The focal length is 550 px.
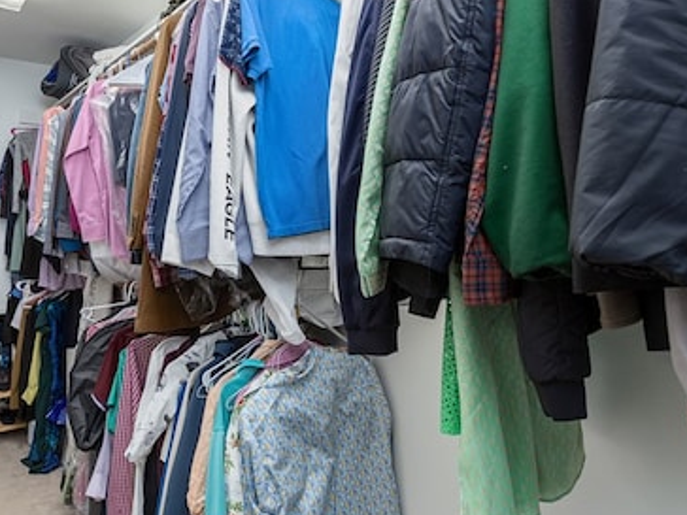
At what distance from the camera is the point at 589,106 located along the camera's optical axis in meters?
0.52

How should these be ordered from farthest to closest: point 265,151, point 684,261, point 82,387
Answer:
point 82,387 → point 265,151 → point 684,261

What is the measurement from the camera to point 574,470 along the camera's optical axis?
1.04 meters

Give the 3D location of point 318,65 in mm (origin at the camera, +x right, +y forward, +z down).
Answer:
(-66, 1275, -450)

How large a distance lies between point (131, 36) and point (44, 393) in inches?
82.9

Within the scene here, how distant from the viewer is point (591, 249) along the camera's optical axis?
0.50m

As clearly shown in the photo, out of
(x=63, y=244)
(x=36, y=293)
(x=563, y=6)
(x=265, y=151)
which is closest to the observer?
(x=563, y=6)

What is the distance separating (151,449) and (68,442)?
40.9 inches

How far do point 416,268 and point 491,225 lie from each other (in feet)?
0.44

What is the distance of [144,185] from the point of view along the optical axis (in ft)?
4.84

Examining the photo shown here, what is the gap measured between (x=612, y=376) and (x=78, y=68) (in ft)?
10.0

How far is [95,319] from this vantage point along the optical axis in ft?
7.92

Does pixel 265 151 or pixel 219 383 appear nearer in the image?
pixel 265 151

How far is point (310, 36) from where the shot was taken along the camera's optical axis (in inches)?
50.6

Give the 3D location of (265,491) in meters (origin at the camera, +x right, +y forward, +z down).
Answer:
(-0.20, 1.34, 0.57)

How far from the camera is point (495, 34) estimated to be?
658mm

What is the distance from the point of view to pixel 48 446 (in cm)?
278

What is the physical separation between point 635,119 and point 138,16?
295 centimetres

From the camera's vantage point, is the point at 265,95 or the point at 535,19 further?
the point at 265,95

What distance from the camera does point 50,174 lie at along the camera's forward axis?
7.77 ft

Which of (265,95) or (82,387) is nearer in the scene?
(265,95)

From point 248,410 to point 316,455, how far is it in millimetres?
242

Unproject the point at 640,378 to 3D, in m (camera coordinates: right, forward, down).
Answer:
(0.55, 1.13, 0.23)
